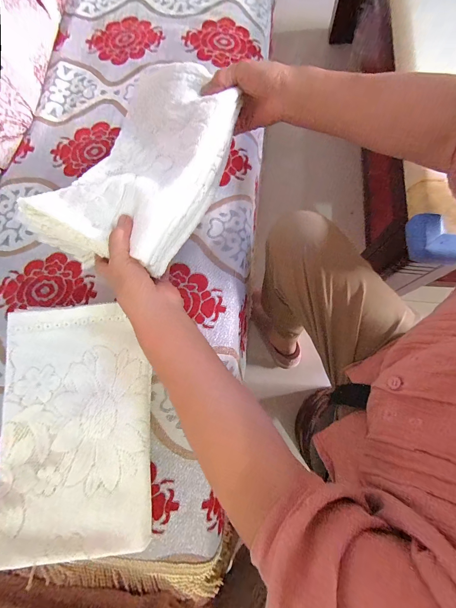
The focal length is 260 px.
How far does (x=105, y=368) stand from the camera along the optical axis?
14.34 inches

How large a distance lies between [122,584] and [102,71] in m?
0.928

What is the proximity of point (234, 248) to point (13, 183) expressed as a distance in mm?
456

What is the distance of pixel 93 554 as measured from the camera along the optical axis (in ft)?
0.994

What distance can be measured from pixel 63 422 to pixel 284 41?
1.832m

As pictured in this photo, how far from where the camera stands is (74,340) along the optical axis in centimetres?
38.2

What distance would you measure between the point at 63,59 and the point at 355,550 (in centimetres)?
91.9

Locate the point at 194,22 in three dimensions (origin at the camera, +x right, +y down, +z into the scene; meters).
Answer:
(-0.073, -0.625, 0.590)

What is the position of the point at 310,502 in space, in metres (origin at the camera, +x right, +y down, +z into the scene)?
(0.058, 0.141, 0.185)

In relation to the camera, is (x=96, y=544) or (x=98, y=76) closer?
(x=96, y=544)

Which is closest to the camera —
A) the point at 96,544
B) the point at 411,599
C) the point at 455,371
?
the point at 411,599

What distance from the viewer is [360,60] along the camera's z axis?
4.073 ft

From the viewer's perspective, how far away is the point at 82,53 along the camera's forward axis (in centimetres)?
59.5

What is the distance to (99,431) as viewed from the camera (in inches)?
13.16

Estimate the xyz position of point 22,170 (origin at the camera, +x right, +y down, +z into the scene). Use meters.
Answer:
(-0.406, -0.264, 0.526)

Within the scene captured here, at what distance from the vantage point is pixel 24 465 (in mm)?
340

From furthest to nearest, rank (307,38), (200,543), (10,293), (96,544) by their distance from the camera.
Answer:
(307,38) > (10,293) > (200,543) > (96,544)

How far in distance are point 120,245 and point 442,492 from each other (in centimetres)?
33.9

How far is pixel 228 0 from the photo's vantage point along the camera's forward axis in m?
0.602

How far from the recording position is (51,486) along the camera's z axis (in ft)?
1.065

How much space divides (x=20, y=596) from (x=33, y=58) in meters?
0.914

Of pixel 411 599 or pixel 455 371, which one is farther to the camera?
pixel 455 371

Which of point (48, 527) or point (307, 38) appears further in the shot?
point (307, 38)
